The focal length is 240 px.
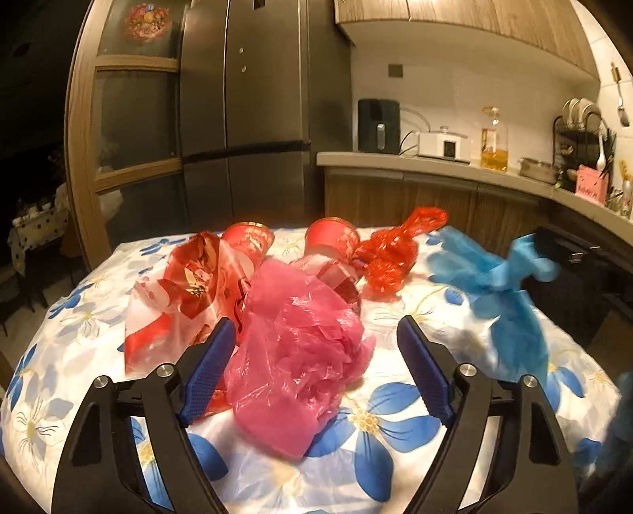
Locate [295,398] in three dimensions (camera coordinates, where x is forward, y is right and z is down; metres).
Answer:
(0.119, -0.011, 0.077)

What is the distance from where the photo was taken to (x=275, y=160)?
0.87 m

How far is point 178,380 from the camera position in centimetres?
6.6

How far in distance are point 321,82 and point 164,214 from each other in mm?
1032

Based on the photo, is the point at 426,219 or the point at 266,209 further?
the point at 266,209

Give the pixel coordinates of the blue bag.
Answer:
(502, 292)

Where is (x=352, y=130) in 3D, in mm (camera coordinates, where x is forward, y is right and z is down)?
(1308, 225, -767)

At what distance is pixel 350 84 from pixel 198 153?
951 mm

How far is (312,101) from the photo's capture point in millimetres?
806

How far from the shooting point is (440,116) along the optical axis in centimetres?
108.1

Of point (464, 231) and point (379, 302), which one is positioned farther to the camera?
point (464, 231)

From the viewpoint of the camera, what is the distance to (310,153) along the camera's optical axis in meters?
0.87

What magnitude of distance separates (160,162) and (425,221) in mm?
1252

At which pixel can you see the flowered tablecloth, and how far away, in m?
[375, 434], 0.130 m

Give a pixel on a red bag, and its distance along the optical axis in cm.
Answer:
(391, 253), 27.7 cm

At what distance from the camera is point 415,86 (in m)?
1.06

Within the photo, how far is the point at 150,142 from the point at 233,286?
1282 millimetres

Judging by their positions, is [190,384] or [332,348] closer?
[190,384]

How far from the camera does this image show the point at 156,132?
97.2 cm

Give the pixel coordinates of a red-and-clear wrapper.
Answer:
(177, 288)

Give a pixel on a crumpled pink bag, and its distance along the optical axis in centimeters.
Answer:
[296,348], 12.9 centimeters

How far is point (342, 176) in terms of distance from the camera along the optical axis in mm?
928
